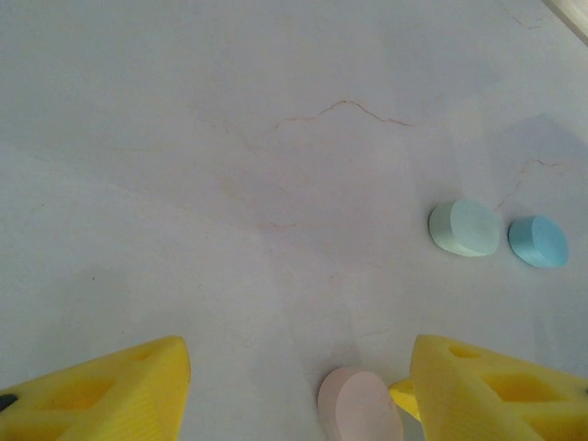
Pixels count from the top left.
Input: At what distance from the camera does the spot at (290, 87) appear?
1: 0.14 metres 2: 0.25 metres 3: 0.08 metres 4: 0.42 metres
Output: 2
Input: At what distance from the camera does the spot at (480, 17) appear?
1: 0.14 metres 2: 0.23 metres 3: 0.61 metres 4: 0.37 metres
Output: 4
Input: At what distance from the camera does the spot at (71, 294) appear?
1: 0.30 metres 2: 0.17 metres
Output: 2
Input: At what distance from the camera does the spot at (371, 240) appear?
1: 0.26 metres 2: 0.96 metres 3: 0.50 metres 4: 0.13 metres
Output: 1
